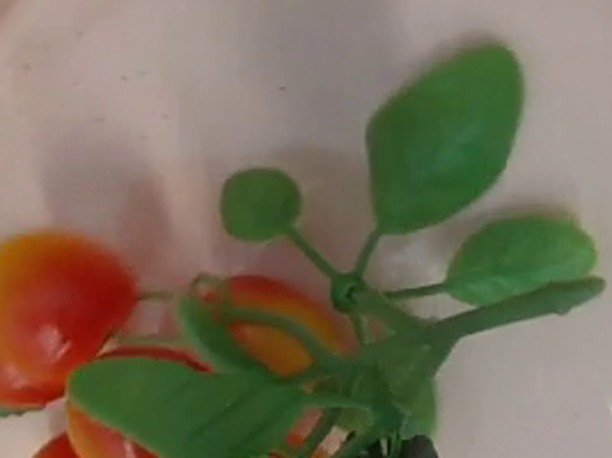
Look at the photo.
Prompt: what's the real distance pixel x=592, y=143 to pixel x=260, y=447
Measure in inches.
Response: Approximately 2.7 inches.

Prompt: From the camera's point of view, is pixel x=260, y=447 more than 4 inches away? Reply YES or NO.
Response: YES.

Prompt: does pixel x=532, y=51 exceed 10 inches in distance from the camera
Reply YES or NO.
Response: NO.

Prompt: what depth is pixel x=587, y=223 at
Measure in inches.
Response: Approximately 5.5 inches.

